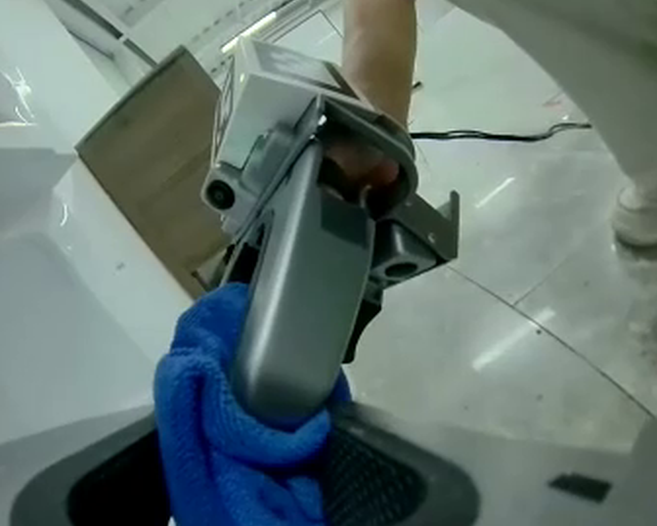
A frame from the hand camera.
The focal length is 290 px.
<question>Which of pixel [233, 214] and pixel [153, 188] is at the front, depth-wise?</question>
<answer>pixel [233, 214]</answer>
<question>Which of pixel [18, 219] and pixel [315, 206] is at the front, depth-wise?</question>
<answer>pixel [315, 206]</answer>
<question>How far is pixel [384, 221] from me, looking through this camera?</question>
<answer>0.150 m</answer>
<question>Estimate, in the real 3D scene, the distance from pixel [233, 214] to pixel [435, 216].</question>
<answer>0.111 m</answer>
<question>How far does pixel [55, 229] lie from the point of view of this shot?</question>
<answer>0.141 m</answer>
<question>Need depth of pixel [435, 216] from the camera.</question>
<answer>0.164 m</answer>
